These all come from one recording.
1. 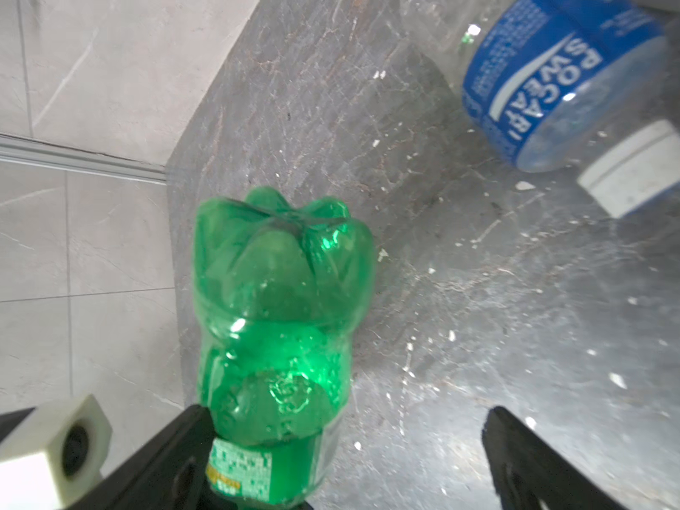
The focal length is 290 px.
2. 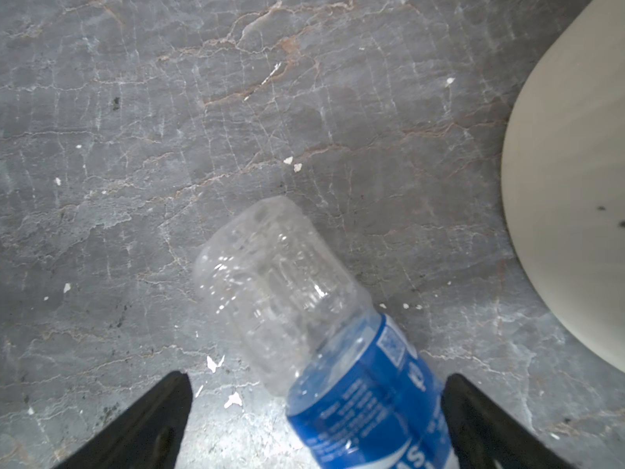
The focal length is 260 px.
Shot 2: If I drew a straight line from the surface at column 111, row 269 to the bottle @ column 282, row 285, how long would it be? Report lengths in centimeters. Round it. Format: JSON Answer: {"estimate_cm": 12}
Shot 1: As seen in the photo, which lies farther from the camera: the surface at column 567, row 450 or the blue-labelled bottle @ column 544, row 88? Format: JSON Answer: {"estimate": "surface at column 567, row 450"}
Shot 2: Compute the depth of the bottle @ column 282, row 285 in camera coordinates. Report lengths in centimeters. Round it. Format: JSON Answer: {"estimate_cm": 16}
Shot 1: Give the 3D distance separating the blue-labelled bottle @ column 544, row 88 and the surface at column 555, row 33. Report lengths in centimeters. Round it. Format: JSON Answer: {"estimate_cm": 2}
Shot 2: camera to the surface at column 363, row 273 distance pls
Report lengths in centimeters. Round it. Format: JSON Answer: {"estimate_cm": 16}
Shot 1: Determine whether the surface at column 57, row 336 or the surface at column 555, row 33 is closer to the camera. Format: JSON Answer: {"estimate": "surface at column 555, row 33"}
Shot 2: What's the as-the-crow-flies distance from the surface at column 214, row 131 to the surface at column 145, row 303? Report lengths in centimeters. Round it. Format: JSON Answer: {"estimate_cm": 11}
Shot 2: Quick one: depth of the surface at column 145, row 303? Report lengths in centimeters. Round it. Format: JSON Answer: {"estimate_cm": 17}
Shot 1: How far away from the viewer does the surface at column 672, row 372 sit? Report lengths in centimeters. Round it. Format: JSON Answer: {"estimate_cm": 13}
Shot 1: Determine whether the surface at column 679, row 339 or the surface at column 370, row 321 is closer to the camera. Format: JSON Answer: {"estimate": "surface at column 679, row 339"}
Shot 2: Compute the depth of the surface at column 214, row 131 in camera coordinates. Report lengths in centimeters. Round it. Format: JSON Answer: {"estimate_cm": 18}
